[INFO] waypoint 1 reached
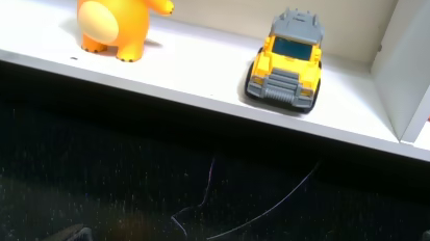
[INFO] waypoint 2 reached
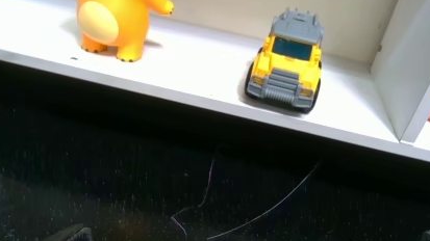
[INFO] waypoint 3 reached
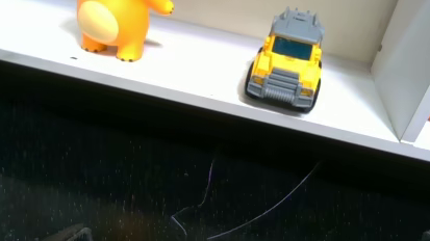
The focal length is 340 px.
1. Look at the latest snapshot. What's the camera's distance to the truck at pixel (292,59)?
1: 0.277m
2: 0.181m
1
